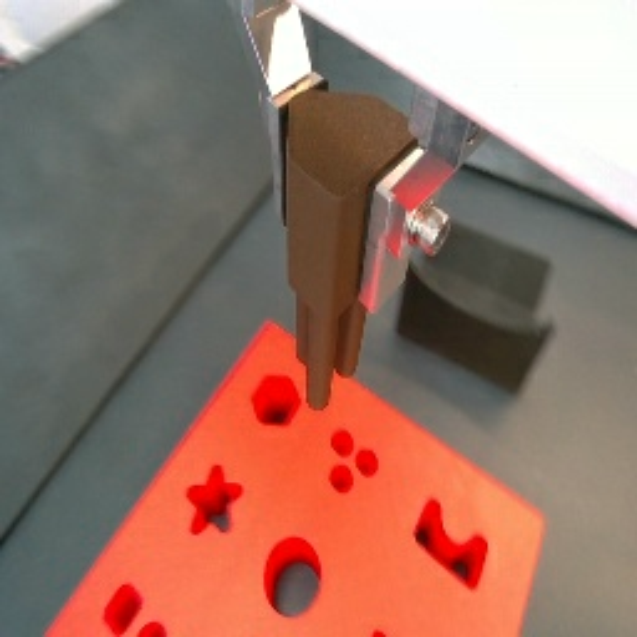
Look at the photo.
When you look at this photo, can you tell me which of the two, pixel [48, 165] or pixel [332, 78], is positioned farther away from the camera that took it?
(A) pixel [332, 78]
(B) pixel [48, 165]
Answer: (A) pixel [332, 78]
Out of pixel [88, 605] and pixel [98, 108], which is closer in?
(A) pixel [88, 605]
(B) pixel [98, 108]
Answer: (A) pixel [88, 605]
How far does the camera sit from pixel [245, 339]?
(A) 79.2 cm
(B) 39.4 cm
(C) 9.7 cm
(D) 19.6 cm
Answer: (B) 39.4 cm
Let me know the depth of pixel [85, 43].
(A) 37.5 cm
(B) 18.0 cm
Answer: (A) 37.5 cm
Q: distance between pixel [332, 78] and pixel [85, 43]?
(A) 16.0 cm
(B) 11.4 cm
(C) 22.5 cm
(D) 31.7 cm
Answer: (D) 31.7 cm
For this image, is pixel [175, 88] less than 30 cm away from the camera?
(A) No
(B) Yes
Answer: (A) No
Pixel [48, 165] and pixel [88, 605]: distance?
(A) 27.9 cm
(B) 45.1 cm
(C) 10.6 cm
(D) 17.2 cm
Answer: (A) 27.9 cm
